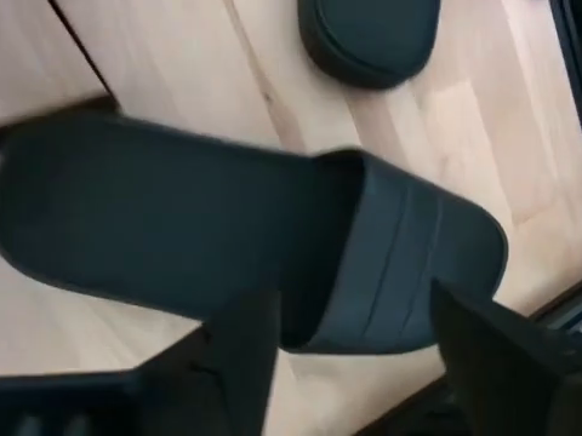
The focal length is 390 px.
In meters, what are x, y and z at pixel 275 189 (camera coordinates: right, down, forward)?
(-0.007, -0.015, 0.205)

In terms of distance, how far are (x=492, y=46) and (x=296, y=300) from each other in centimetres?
23.0

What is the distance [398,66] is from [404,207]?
0.083 metres

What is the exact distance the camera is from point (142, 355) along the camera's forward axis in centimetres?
21.5

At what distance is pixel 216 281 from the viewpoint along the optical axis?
0.203 metres

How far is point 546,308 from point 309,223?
0.222 meters

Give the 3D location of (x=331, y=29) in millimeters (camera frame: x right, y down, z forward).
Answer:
(21, -98, 203)

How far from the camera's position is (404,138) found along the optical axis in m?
0.254

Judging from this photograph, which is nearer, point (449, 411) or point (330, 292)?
point (330, 292)

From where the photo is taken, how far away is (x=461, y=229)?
0.694 ft

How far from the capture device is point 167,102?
0.211 metres

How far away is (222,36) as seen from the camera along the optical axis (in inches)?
8.56

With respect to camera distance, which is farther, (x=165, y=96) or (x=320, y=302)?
(x=165, y=96)

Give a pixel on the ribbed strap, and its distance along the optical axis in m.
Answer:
(384, 273), 0.184 m

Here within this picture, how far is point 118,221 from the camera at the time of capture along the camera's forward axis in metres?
0.191

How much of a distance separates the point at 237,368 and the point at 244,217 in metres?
0.140

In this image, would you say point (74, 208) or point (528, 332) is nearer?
point (528, 332)

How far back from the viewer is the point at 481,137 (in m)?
0.272
